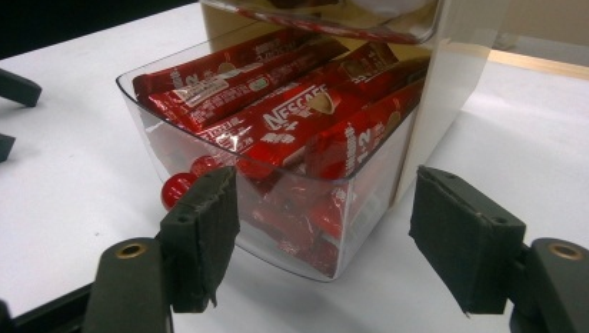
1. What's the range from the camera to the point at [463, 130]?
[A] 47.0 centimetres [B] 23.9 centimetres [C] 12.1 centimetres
B
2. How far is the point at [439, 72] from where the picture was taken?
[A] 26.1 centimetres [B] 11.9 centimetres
B
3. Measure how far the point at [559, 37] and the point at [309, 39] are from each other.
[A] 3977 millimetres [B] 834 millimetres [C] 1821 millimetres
C
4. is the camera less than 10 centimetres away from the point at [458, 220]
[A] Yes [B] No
A
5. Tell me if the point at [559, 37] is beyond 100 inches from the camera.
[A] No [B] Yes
A
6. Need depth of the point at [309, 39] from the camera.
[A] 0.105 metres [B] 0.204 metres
B
